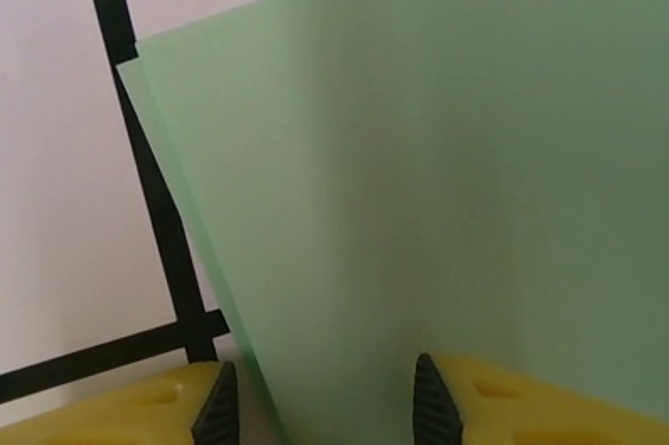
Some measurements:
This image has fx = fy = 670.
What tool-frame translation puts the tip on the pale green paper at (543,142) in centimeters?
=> Looks like 3.4 cm to the right, 2.7 cm up and 2.5 cm forward.
